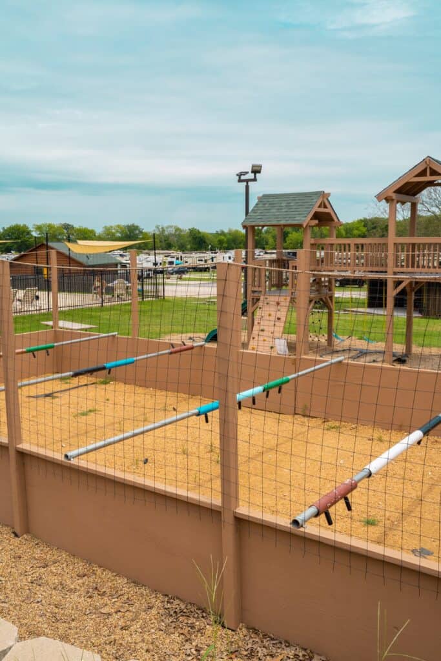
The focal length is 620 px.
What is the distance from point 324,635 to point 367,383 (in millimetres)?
4659

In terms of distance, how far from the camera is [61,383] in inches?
443

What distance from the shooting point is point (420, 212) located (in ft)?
124

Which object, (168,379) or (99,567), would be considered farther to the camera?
(168,379)

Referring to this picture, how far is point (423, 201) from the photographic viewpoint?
37.3m

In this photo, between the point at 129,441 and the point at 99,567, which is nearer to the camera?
the point at 99,567

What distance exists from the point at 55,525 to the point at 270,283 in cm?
1100

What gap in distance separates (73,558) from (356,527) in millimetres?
2399

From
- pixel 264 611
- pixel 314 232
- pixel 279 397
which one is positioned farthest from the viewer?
pixel 314 232

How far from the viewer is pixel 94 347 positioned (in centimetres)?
1137

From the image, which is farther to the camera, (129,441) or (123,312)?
(123,312)

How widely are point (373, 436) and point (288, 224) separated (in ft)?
25.4

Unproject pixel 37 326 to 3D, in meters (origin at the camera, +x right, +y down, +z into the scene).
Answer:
(-4.95, -0.10, 16.70)

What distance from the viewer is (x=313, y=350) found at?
14398mm

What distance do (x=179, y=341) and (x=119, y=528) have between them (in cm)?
1023

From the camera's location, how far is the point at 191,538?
4.46m

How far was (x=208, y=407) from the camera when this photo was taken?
5.84 m

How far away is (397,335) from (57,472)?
13160 mm

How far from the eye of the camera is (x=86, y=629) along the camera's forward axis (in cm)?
424

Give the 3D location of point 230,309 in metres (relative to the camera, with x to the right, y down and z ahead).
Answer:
(0.07, -0.14, 4.14)

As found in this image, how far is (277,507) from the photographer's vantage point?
5.48 m

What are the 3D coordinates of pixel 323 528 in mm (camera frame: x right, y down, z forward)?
(814, 1570, 4910)

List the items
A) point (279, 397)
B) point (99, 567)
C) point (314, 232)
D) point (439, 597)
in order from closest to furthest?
point (439, 597) < point (99, 567) < point (279, 397) < point (314, 232)
